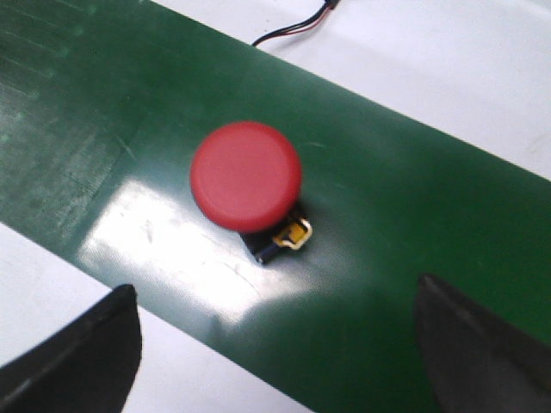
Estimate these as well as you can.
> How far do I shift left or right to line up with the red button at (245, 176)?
left 13 mm
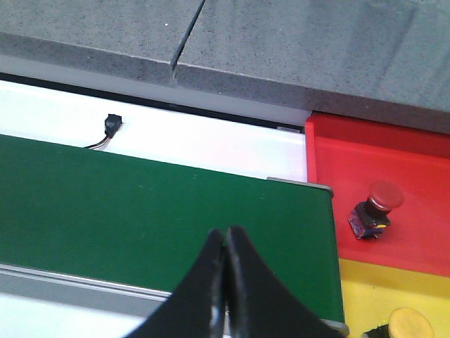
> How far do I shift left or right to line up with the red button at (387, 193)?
right 182 mm
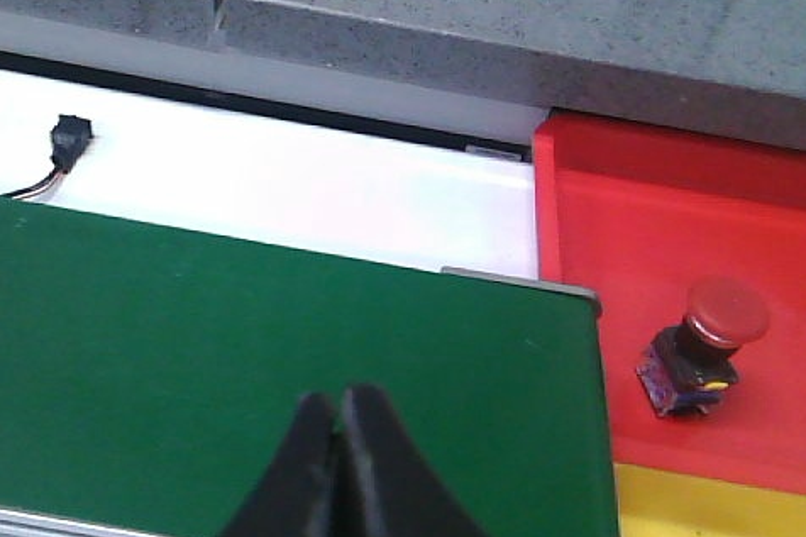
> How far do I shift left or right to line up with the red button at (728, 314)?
right 181 mm
